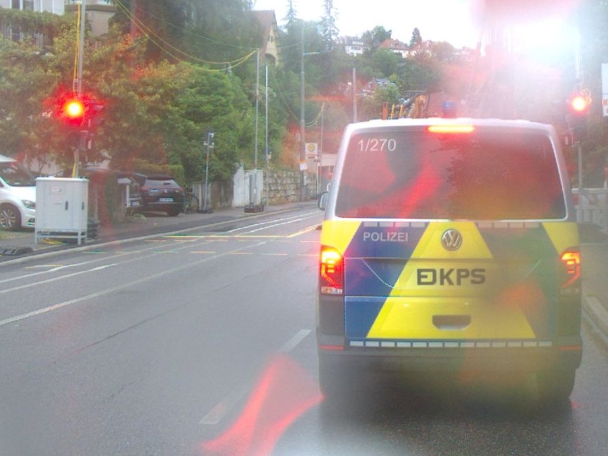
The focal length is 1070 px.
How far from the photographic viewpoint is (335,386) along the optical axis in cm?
722

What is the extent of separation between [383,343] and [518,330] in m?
0.88

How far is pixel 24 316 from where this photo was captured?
12.0m

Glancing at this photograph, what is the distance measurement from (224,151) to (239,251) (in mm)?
22569

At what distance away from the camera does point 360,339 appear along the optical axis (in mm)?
6997

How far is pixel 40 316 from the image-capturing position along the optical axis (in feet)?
40.1

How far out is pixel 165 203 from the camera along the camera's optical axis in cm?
3706

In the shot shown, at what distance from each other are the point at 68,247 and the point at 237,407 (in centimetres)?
1619

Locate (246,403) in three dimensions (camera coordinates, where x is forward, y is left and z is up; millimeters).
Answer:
(7287, 377, -1117)

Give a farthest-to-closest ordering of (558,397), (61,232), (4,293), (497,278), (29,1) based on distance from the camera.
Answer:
(29,1) → (61,232) → (4,293) → (558,397) → (497,278)

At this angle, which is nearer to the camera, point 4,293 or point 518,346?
point 518,346

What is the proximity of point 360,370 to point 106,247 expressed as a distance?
57.1 feet

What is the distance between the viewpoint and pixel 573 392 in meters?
6.86

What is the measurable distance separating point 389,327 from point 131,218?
2661 centimetres

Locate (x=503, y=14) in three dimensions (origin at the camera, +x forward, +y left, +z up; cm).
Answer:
(5699, -1079, 1107)

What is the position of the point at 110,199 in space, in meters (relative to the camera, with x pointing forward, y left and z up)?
(31.18, 5.45, 0.78)

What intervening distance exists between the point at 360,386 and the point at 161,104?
80.5 ft

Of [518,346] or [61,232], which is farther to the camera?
[61,232]

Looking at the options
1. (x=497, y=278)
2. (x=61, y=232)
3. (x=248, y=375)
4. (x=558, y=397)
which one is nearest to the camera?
(x=497, y=278)

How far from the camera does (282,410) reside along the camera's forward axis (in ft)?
23.2

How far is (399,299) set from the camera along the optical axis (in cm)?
696

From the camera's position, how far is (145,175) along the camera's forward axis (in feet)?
123

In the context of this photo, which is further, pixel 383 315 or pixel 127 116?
pixel 127 116
